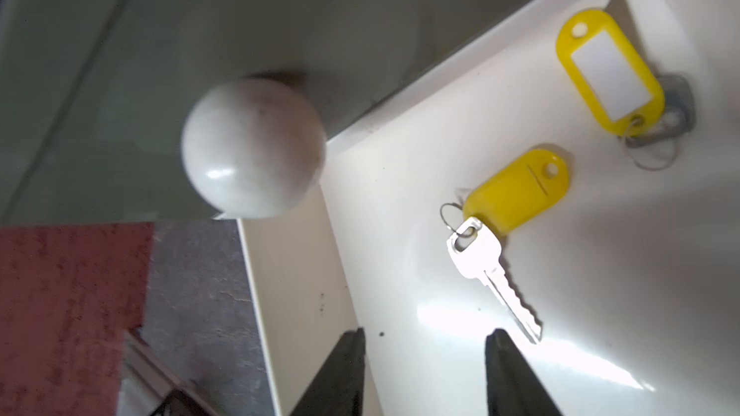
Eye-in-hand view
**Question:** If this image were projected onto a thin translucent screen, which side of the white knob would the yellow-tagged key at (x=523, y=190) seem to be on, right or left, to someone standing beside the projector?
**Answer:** Right.

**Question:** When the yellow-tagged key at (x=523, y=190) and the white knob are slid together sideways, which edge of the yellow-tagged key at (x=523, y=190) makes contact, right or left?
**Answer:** Left.

